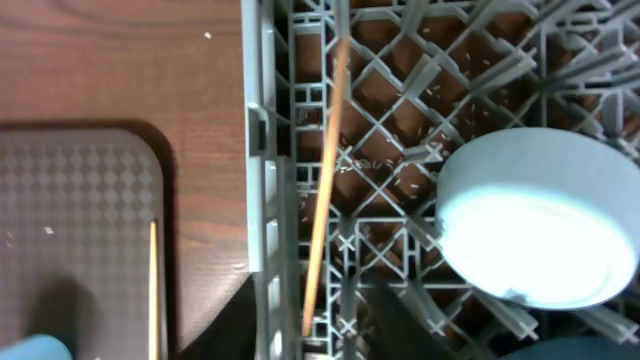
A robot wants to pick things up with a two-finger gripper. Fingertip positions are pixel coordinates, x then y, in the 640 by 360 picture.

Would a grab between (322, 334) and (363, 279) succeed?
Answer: Yes

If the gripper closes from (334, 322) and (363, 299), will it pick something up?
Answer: Yes

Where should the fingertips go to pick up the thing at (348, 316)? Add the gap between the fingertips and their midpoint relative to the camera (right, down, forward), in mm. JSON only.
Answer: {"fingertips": [[325, 308], [371, 310]], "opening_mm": 32, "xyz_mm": [22, 92, 228]}

